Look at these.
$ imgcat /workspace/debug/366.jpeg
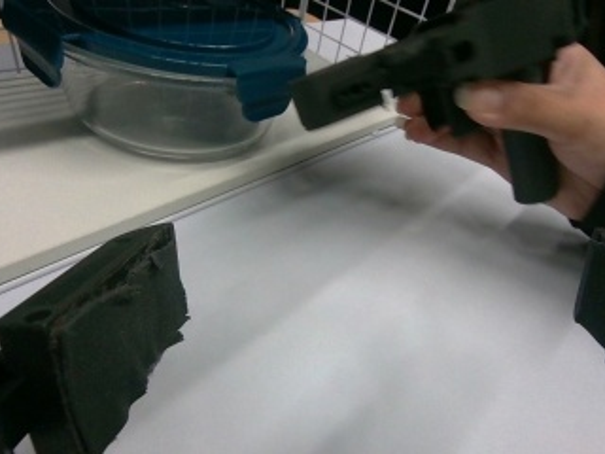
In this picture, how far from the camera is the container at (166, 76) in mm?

Roughly 209 mm

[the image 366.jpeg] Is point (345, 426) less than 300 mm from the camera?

Yes

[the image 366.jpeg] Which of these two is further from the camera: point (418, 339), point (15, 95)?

Point (15, 95)

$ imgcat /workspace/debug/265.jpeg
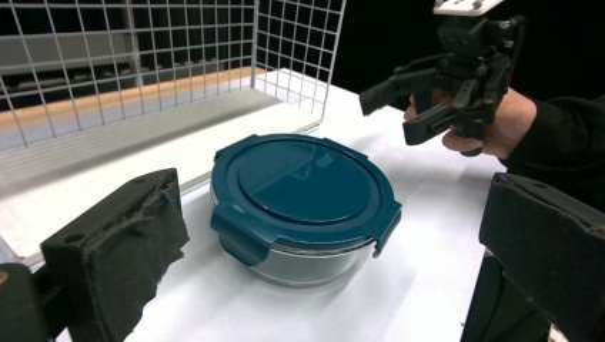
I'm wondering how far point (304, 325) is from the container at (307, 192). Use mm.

Roughly 96 mm

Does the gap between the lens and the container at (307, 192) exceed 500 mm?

No

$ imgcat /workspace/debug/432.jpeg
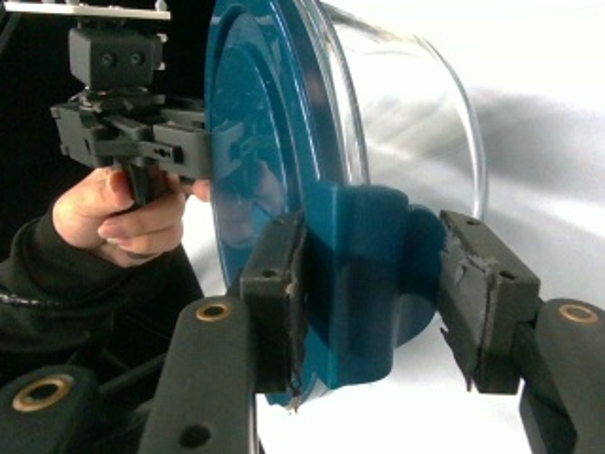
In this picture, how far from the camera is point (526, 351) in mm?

Roughly 65 mm

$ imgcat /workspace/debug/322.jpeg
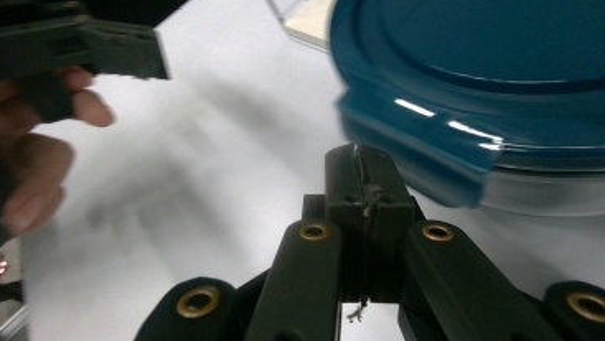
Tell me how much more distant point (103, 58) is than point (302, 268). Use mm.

Roughly 110 mm

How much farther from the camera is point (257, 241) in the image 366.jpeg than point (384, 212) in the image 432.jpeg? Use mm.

149 mm

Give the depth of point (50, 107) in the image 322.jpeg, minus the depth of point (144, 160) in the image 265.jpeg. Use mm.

-143 mm

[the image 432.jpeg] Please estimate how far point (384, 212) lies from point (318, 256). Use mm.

Roughly 18 mm

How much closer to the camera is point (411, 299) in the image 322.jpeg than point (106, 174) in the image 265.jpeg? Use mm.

227 mm

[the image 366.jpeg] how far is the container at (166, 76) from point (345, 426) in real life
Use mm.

Roughly 183 mm

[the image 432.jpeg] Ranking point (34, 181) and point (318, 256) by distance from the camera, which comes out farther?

Point (34, 181)

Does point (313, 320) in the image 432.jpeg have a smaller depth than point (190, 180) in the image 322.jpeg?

Yes

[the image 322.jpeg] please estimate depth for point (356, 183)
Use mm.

Roughly 83 mm

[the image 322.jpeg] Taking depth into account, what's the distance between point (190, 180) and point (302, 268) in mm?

Roughly 205 mm

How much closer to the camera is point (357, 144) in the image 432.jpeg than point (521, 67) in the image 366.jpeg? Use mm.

70 mm

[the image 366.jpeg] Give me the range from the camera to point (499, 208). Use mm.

Roughly 311 mm

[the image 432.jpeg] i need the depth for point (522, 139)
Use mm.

Roughly 179 mm

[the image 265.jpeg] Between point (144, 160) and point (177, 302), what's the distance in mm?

Roughly 172 mm

